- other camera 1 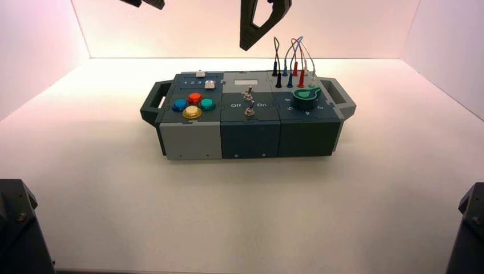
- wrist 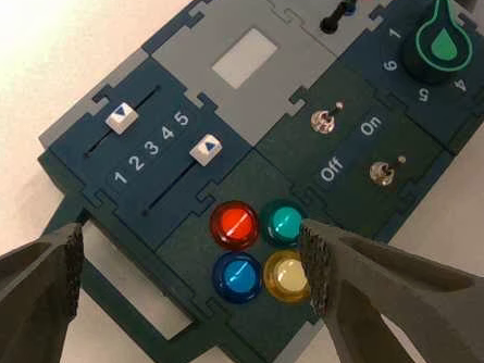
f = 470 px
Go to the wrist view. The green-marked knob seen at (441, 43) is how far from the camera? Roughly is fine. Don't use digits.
Three hundred sixty-nine millimetres.

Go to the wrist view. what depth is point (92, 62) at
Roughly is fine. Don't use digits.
Four hundred five millimetres.

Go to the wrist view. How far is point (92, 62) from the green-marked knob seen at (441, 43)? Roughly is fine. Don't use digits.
Two hundred eighty-one millimetres.

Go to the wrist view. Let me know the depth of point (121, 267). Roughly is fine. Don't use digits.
Three hundred fifty-nine millimetres.

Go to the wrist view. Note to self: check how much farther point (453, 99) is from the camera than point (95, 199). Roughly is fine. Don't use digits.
Eighty millimetres.

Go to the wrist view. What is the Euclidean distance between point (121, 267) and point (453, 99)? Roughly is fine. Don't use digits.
Two hundred eighty-four millimetres.

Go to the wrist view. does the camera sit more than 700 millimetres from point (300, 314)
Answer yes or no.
No.

